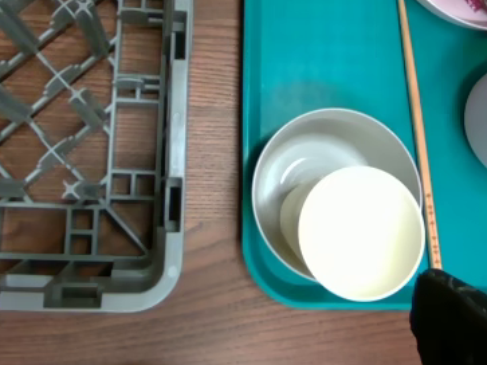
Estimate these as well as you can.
the wooden stick at (434,242) left/right of gripper:
right
